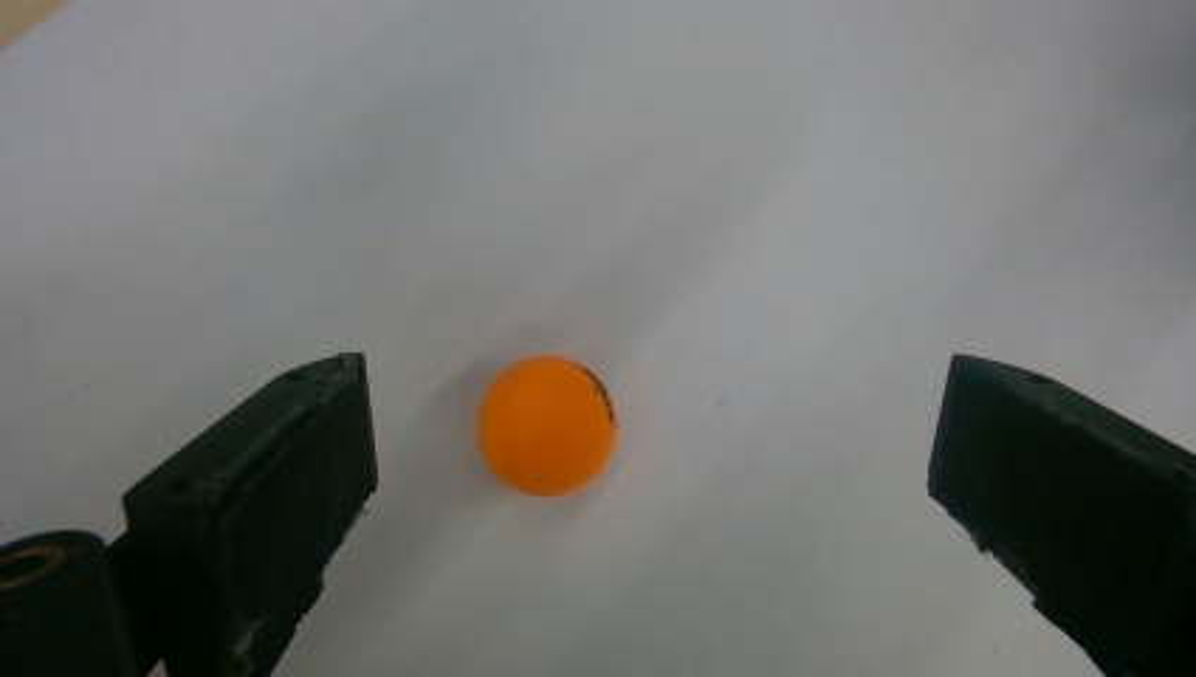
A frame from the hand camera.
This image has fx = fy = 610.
[INFO] object width the orange ball (mm): 38
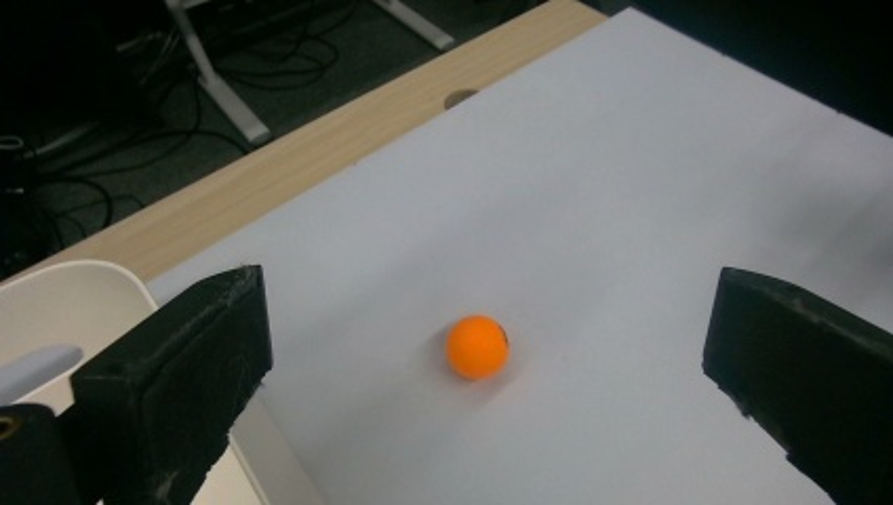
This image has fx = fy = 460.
[INFO] object width the ball (mm): 41
